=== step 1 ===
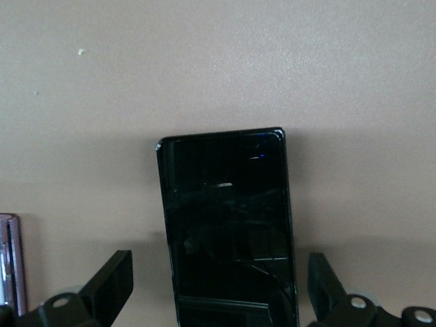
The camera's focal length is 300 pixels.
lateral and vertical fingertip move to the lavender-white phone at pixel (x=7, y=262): 129 mm left and 8 mm down
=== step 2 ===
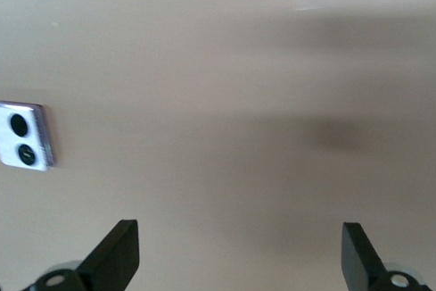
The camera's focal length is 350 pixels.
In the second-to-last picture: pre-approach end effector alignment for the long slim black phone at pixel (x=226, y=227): 3 mm right and 19 mm up
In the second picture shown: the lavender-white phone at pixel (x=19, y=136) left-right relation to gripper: left
